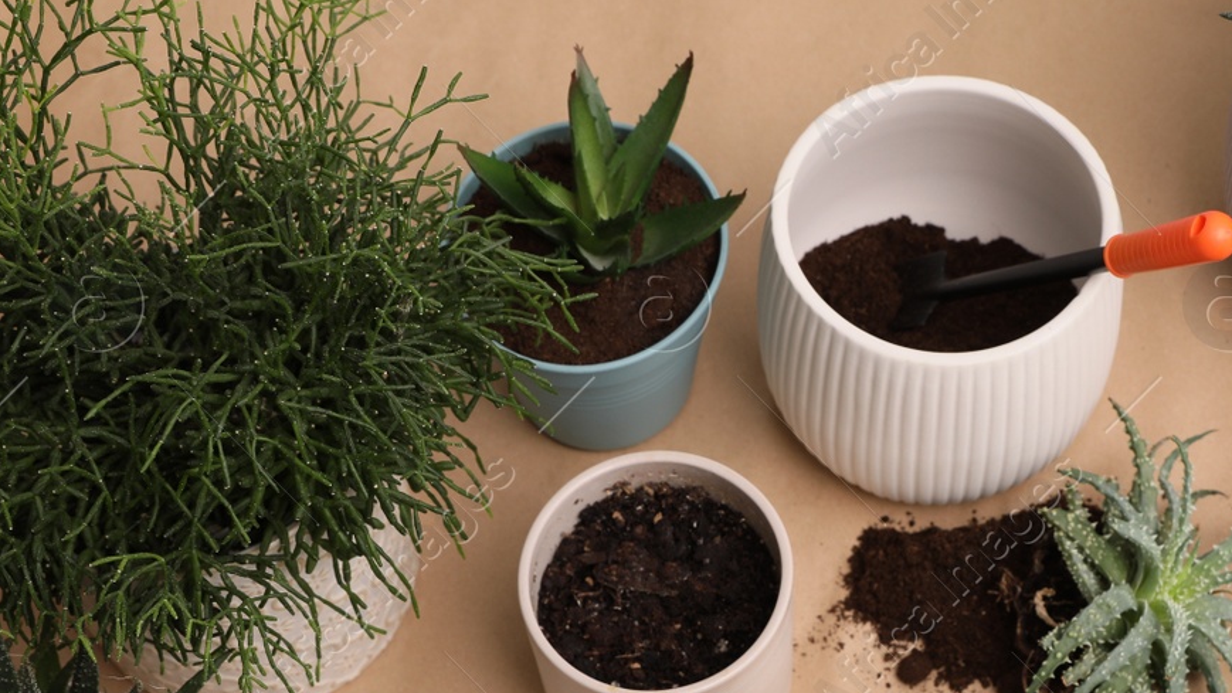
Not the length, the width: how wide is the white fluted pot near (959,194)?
13.3 cm
